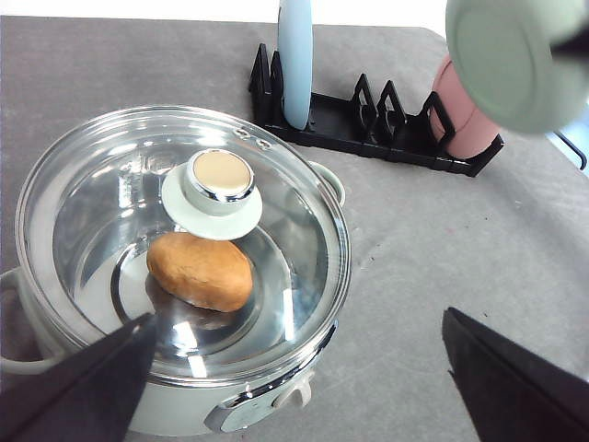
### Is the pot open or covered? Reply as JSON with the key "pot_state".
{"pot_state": "covered"}

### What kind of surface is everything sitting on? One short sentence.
Everything is sitting on a plain grey tabletop.

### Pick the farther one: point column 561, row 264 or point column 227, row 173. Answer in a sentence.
Point column 561, row 264 is further away.

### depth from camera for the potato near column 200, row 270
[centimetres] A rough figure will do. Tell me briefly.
Somewhere near 34 centimetres.

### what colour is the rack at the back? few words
Black

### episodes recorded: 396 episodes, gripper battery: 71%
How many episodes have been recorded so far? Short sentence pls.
396 episodes have been recorded so far.

